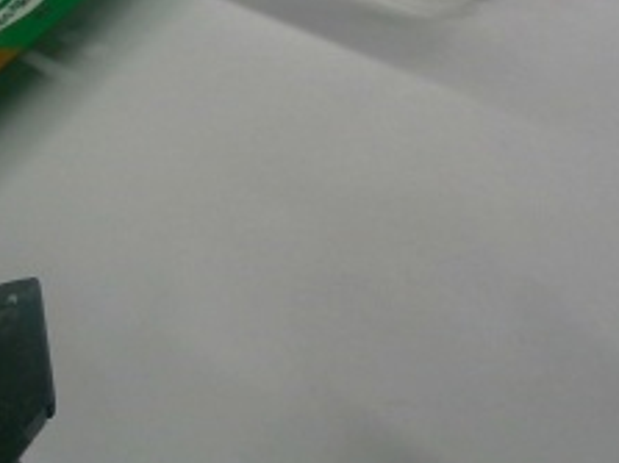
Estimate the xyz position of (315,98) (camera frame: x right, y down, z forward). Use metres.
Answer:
(0.002, -0.047, 0.217)

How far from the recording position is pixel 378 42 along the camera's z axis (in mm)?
235

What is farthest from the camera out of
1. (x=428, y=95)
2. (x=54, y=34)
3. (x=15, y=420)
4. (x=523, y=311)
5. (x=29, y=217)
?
(x=54, y=34)

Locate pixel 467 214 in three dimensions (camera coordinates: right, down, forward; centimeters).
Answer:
(4.8, -0.5, 18.4)

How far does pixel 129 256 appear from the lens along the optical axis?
0.177 metres

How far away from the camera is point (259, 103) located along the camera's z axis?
21.6 cm

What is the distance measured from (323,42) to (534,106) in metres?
0.082

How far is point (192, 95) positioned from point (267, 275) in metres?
0.084

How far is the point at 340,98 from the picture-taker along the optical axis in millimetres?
216

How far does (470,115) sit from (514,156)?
0.074 ft

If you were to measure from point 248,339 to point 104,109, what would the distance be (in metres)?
0.108

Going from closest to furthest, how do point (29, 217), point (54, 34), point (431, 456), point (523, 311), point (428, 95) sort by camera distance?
point (431, 456), point (523, 311), point (29, 217), point (428, 95), point (54, 34)

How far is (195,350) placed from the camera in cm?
15.8

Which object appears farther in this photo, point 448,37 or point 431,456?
point 448,37

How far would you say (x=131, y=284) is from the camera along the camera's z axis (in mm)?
171

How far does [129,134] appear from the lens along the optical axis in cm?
20.8

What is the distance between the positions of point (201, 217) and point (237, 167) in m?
0.023

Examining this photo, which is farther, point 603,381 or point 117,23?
point 117,23

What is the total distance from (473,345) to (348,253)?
0.043 m

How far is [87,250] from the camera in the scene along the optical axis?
17.8 centimetres

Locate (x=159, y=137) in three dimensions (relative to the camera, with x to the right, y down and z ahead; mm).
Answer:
(-51, -32, 207)

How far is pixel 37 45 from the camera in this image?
0.785ft

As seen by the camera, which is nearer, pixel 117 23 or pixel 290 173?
pixel 290 173
